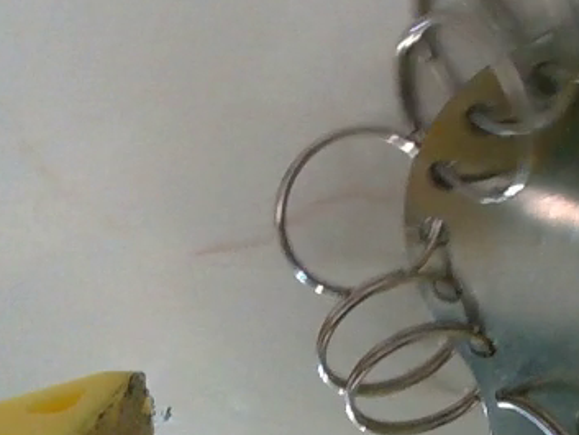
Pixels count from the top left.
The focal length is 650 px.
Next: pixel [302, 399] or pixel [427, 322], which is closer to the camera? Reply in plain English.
Pixel [427, 322] is closer.
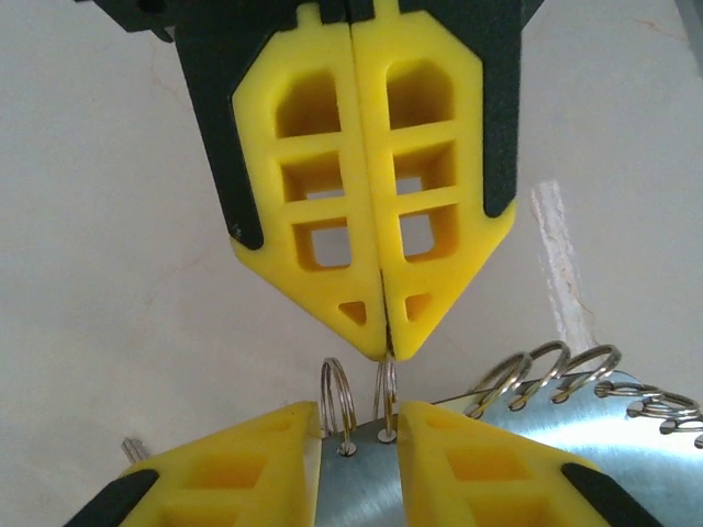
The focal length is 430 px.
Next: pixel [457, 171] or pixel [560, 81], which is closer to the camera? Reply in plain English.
Pixel [457, 171] is closer.
